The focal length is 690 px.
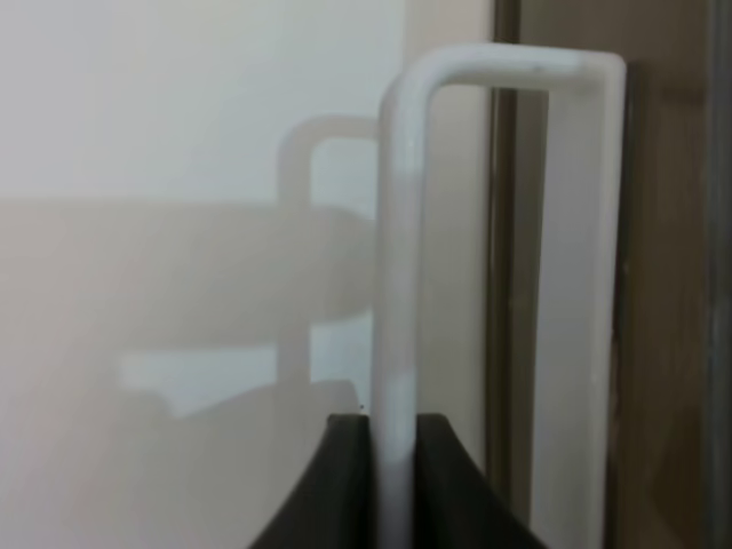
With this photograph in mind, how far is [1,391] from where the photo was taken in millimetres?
150

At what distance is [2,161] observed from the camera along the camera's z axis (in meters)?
0.147
